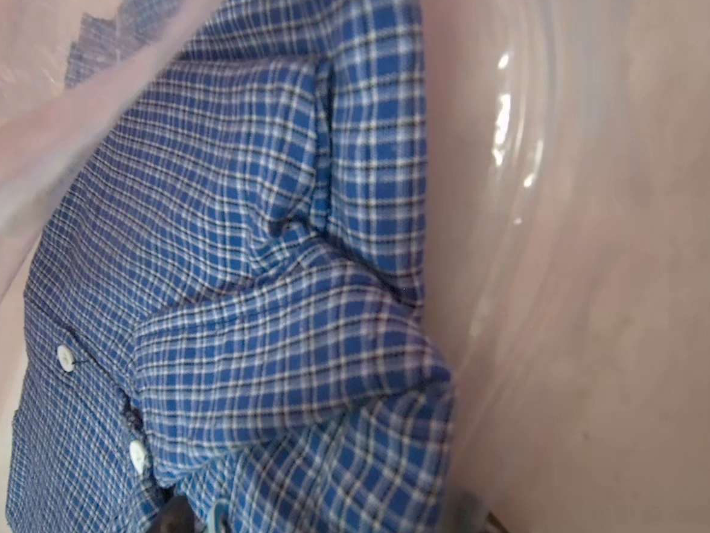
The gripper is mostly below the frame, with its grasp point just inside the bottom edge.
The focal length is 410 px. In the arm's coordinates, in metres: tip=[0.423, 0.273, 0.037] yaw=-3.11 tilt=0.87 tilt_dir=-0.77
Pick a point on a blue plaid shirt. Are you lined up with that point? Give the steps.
Blue plaid shirt: pixel (226, 339)
Where the gripper would land, going straight down: (330, 519)
Gap right in the image: about -0.039 m
Gap up in the image: about 0.039 m
Image right, in the arm's axes = (cos(yaw), sin(yaw)) = (cos(-3.11), sin(-3.11)) = (-1.000, -0.032)
Image up, in the arm's axes = (-sin(yaw), cos(yaw)) = (0.032, -1.000)
Move = gap right * image right + gap up * image up = -0.039 * (-1.000, -0.032) + 0.039 * (0.032, -1.000) = (0.040, -0.038) m
New position = tip + move = (0.423, 0.273) + (0.040, -0.038) = (0.463, 0.235) m
Length of the move = sqrt(0.040^2 + (-0.038)^2) = 0.055 m
Lined up (within 0.02 m)? 0.055 >= 0.02, so no
